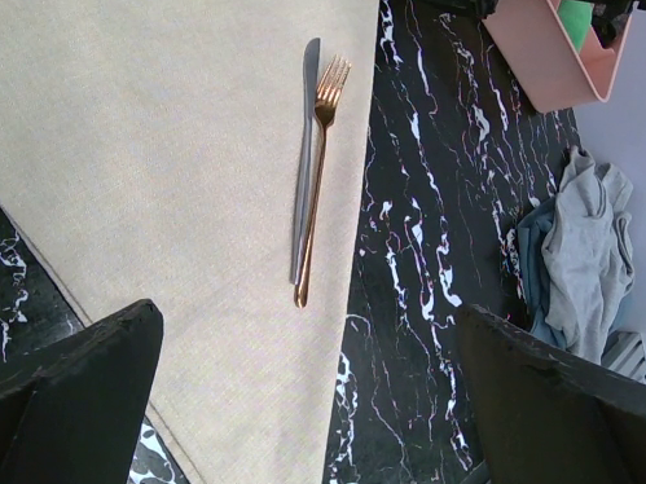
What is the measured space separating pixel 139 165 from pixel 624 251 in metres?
0.720

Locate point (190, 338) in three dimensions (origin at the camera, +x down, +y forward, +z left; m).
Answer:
(0.065, 0.335, 0.088)

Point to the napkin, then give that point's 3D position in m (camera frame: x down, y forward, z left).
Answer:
(135, 127), at (-0.075, 0.327, 0.122)

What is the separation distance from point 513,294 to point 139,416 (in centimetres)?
54.6

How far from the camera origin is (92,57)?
1.031 ft

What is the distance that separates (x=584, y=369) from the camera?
9.6cm

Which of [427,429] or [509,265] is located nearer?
[427,429]

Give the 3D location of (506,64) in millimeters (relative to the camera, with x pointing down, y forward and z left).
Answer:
(-228, 650, -236)

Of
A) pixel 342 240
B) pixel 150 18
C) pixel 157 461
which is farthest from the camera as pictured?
pixel 342 240

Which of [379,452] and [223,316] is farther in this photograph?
[379,452]

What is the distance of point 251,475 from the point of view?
0.351m

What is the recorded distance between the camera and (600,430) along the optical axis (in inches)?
2.99

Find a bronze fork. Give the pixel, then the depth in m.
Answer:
[316,181], 0.418 m

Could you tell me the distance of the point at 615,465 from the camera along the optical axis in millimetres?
72

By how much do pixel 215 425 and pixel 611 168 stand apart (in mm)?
717

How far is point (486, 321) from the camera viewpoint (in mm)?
127

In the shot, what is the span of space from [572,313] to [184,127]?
49.4cm

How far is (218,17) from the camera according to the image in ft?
1.238

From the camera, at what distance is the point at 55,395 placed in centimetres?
8.6
